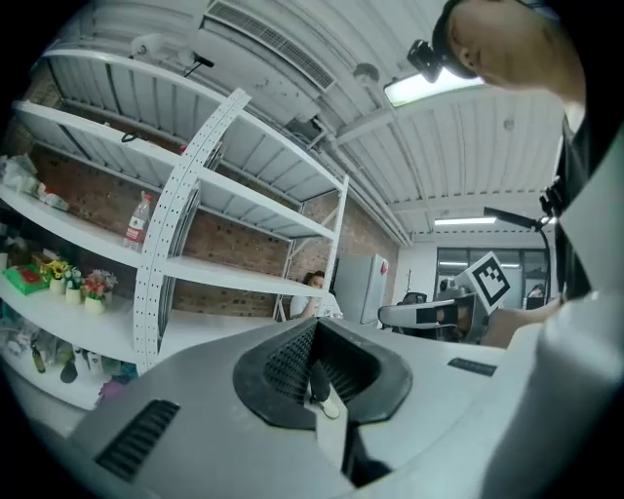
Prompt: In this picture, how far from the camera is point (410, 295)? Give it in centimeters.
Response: 158.4 centimeters.

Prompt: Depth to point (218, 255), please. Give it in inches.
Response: I'd say 44.1 inches.

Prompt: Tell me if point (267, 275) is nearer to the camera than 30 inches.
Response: No.

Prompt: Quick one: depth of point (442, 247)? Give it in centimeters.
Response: Around 333.8 centimeters.

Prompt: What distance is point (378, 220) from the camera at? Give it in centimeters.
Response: It's 292.7 centimeters away.

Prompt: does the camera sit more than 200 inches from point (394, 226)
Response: No.

